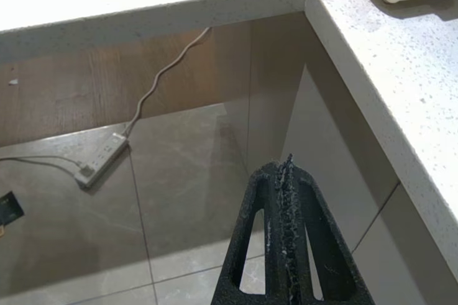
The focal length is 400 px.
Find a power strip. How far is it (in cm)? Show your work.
Location: (89, 172)
Endpoints: (78, 185), (123, 135)
Apparent size = sqrt((123 - 78)^2 + (185 - 135)^2) = 67 px
Real size ≈ 22.0 cm
Distance = focal length * real size / apparent size = 400 * 22.0 / 67 = 131.3 cm
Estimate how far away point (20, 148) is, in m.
1.33
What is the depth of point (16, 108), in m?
1.42
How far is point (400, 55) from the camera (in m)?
0.39
